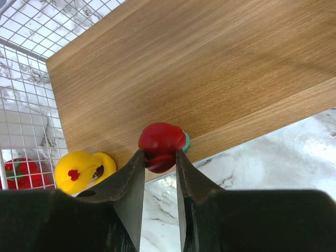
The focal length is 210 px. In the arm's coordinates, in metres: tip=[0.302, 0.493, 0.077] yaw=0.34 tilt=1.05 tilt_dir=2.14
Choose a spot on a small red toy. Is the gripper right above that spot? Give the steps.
Small red toy: pixel (160, 143)
Going straight down, the gripper lands at: (160, 154)
Error right in the picture ≈ 0.003 m
Error up in the picture ≈ 0.008 m
Picture right, in the arm's axes = (cos(yaw), sin(yaw)) = (cos(0.34), sin(0.34)) = (0.943, 0.333)
Picture up, in the arm's axes = (-sin(yaw), cos(yaw)) = (-0.333, 0.943)
Move = error right × picture right + error up × picture up = 0.003 × (0.943, 0.333) + 0.008 × (-0.333, 0.943) = (0.000, 0.009) m
New position = tip + move = (0.302, 0.493) + (0.000, 0.009) = (0.302, 0.502) m
Distance to move = √(0.000² + 0.009²) = 0.009 m
Lined up (within 0.02 m)? 0.009 < 0.02, so yes
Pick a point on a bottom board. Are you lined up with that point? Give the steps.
Bottom board: pixel (200, 68)
Going straight down, the gripper lands at: (160, 154)
Error right in the picture ≈ 0.022 m
Error up in the picture ≈ 0.078 m
Picture right, in the arm's axes = (cos(yaw), sin(yaw)) = (cos(0.34), sin(0.34)) = (0.943, 0.333)
Picture up, in the arm's axes = (-sin(yaw), cos(yaw)) = (-0.333, 0.943)
Move = error right × picture right + error up × picture up = 0.022 × (0.943, 0.333) + 0.078 × (-0.333, 0.943) = (-0.005, 0.081) m
New position = tip + move = (0.302, 0.493) + (-0.005, 0.081) = (0.297, 0.574) m
Distance to move = √((-0.005)² + 0.081²) = 0.081 m
Lined up (within 0.02 m)? 0.081 ≥ 0.02, so no
